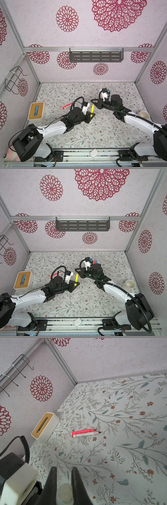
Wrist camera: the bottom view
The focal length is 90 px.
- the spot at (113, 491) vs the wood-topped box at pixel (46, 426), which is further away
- the wood-topped box at pixel (46, 426)
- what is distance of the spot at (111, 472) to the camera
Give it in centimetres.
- 29.7 centimetres
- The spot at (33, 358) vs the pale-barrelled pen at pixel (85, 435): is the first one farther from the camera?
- yes
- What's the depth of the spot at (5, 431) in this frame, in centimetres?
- 52.1 centimetres
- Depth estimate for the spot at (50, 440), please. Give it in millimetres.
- 514 millimetres
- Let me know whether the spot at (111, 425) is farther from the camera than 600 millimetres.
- no
